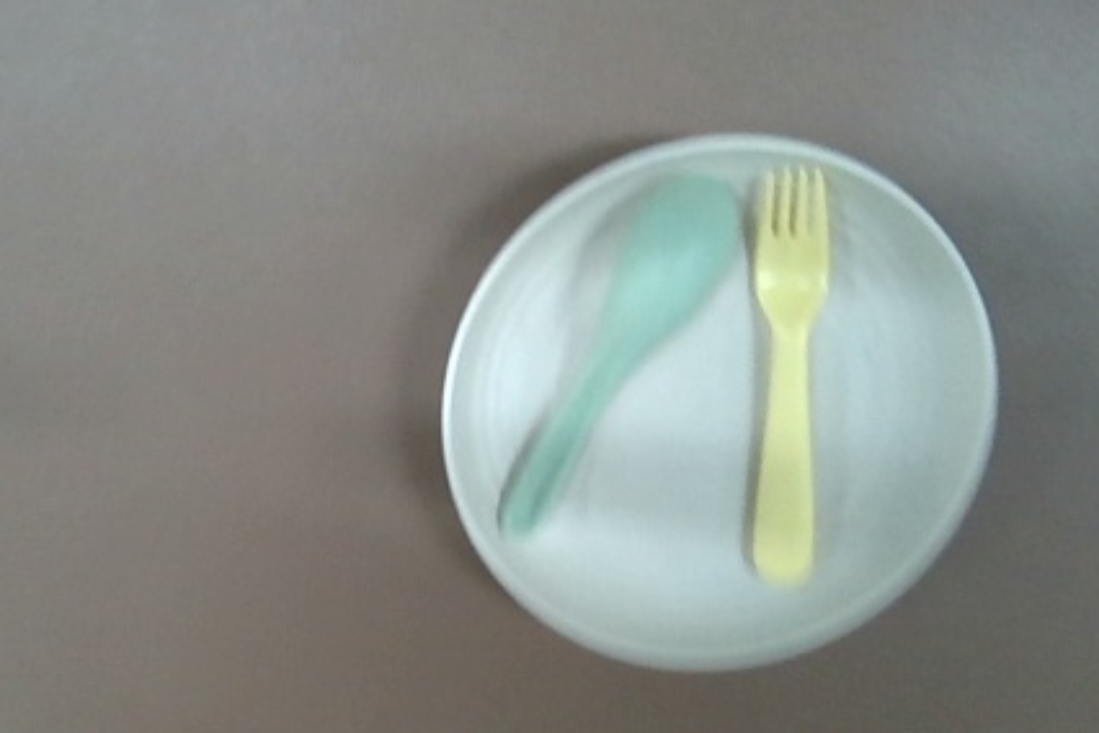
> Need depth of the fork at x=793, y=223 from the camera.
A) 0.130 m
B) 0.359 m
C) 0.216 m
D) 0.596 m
B)
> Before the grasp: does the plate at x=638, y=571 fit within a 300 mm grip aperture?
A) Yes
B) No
A)
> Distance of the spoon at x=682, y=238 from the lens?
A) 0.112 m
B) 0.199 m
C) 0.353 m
C)
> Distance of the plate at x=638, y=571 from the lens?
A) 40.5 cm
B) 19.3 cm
A)
